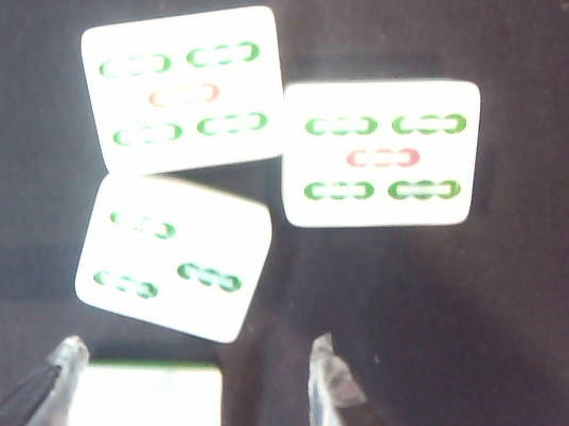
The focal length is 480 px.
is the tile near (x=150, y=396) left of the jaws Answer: Yes
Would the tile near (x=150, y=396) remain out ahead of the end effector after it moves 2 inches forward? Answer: No
